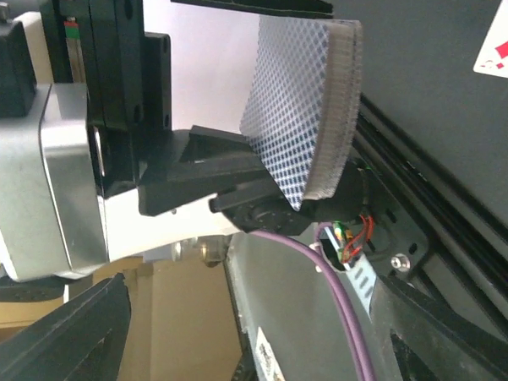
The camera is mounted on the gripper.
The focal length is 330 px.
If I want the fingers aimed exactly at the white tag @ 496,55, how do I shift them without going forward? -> right by 16.4 cm, then up by 5.1 cm
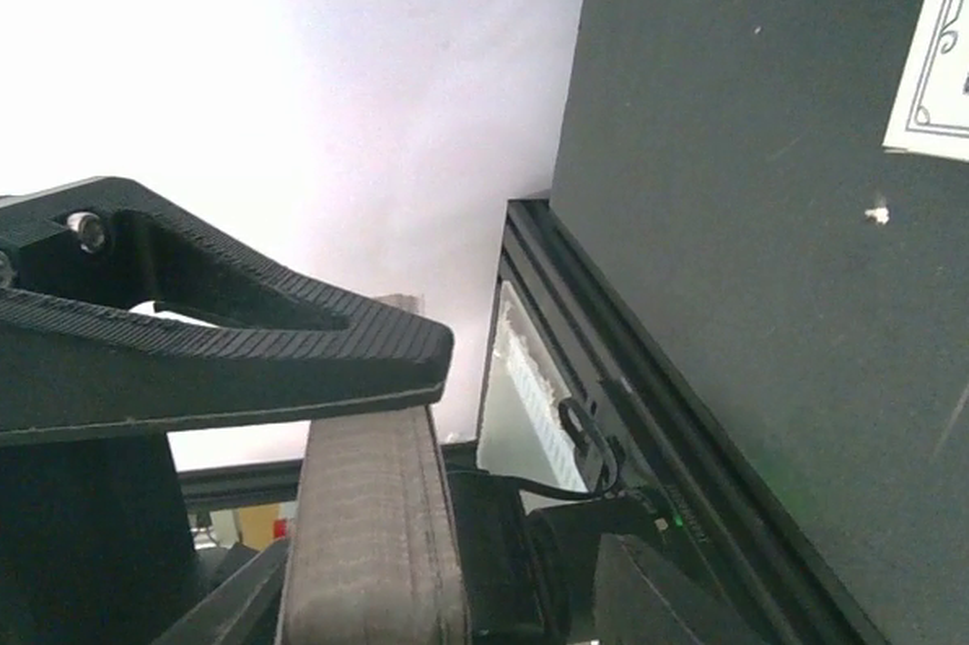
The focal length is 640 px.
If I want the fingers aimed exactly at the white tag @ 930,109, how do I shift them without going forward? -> right by 11.3 cm, then up by 5.7 cm
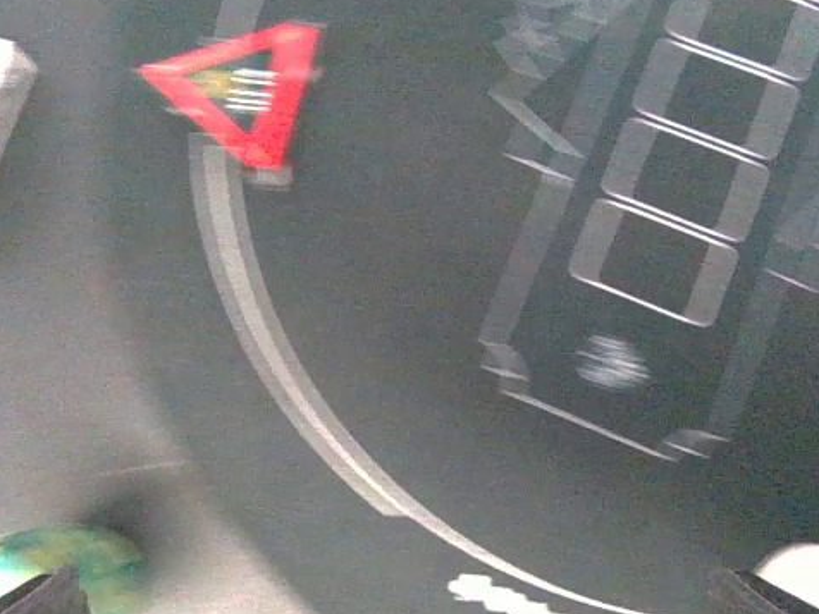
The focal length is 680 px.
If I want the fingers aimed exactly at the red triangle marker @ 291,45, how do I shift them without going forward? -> left by 4.0 cm, then up by 7.3 cm
